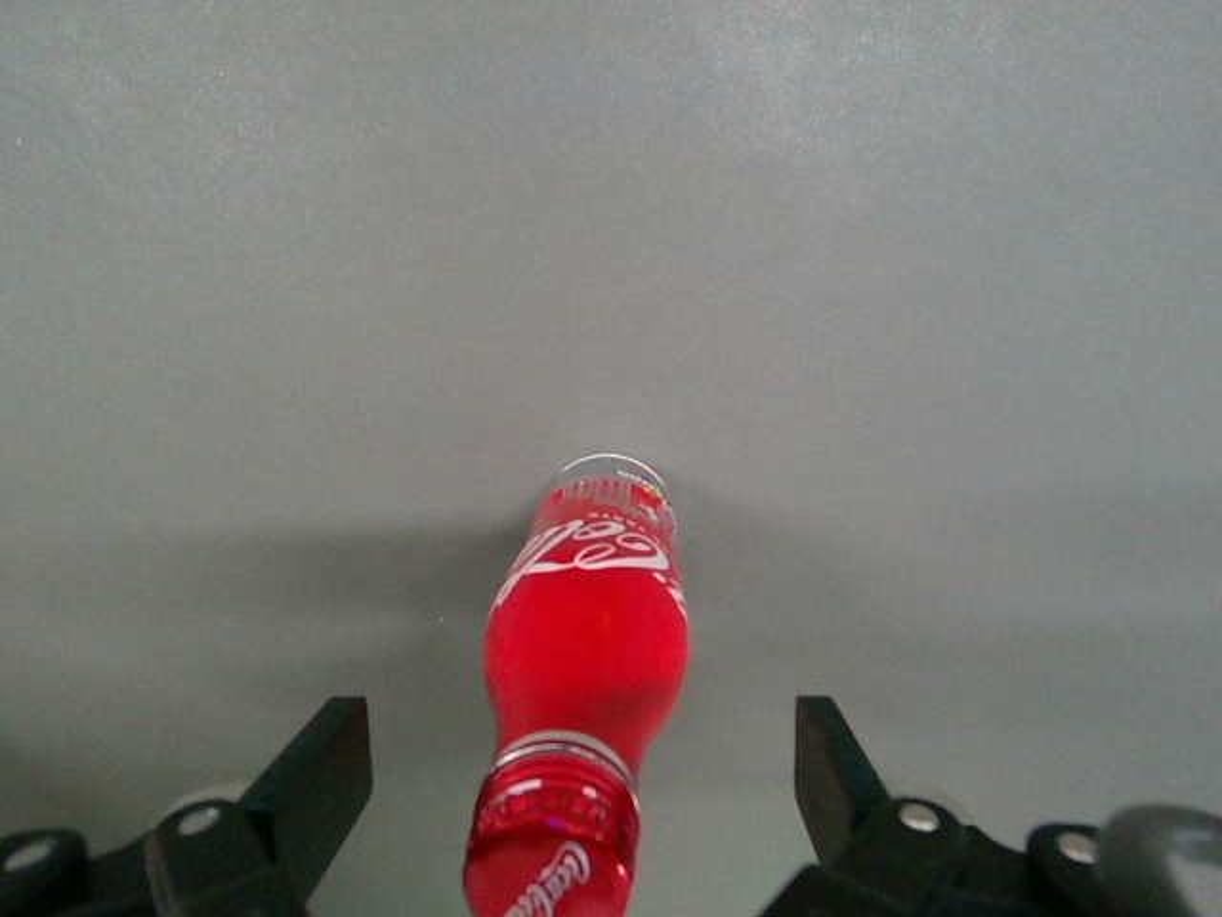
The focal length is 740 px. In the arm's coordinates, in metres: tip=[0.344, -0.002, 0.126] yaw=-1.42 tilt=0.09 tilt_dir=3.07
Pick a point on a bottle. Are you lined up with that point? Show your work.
Bottle: at (587, 619)
Where the gripper would land: (603, 518)
Error right in the picture ~ 0.004 m
Error up in the picture ~ 0.020 m, ignoring height (the point only appears below the landing spot because of the viewpoint)
Picture right, in the arm's axes = (cos(yaw), sin(yaw)) = (cos(-1.42), sin(-1.42)) = (0.150, -0.989)
Picture up, in the arm's axes = (-sin(yaw), cos(yaw)) = (0.989, 0.150)
Move = error right * picture right + error up * picture up = 0.004 * (0.150, -0.989) + 0.020 * (0.989, 0.150) = (0.020, -0.001) m
Goal = tip + move = (0.344, -0.002) + (0.020, -0.001) = (0.364, -0.003) m
Length of the move = sqrt(0.020**2 + (-0.001)**2) = 0.02002 m
Lined up (within 0.02 m)? 0.02002 >= 0.02, so no
